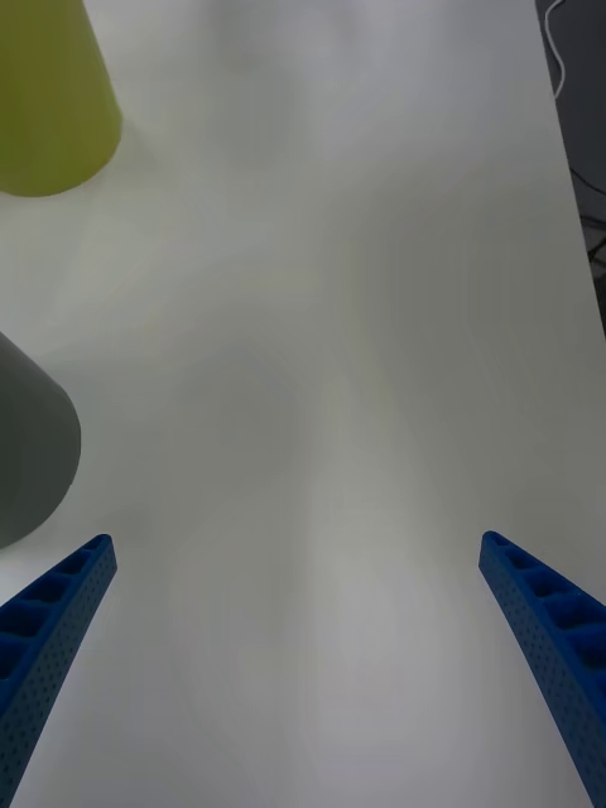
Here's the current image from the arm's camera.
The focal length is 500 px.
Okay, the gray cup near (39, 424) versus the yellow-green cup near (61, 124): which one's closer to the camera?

The gray cup.

